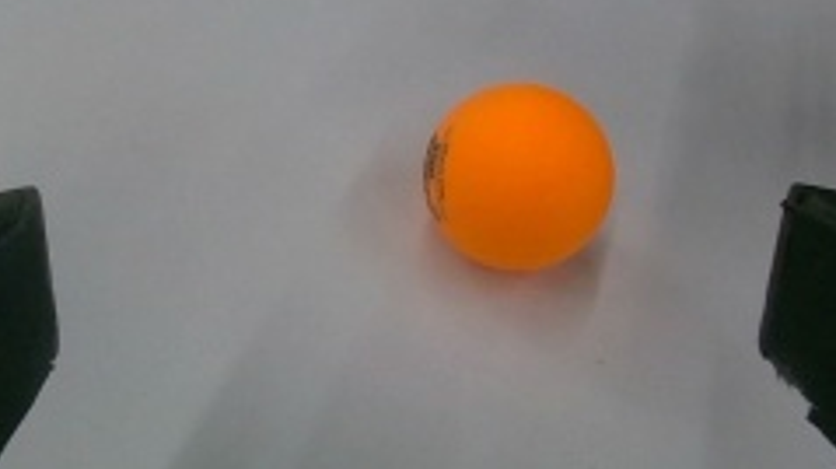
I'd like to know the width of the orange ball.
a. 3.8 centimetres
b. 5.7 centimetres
a
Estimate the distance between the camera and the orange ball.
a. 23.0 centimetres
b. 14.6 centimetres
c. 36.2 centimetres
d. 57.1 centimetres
b
